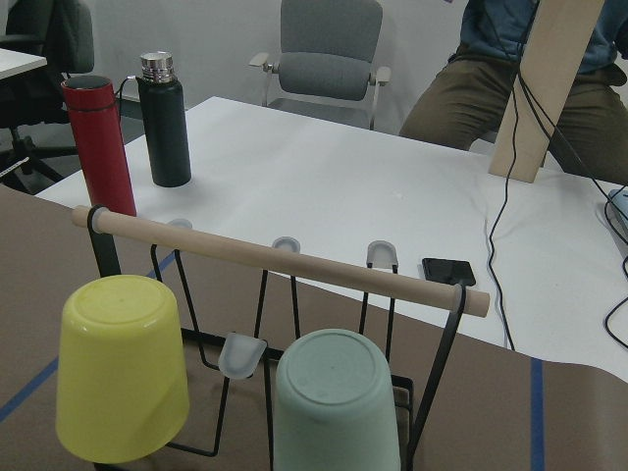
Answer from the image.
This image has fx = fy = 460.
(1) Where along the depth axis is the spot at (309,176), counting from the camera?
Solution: ~91.4 centimetres
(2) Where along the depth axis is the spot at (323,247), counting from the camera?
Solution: ~72.6 centimetres
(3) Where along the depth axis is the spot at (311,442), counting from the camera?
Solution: ~21.5 centimetres
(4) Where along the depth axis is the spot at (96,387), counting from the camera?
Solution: ~23.5 centimetres
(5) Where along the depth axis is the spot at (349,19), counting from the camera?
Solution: ~196.8 centimetres
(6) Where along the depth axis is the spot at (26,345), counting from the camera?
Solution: ~41.5 centimetres
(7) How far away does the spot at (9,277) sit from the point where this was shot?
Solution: ~48.3 centimetres
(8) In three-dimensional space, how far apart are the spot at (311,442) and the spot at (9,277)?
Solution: ~42.3 centimetres
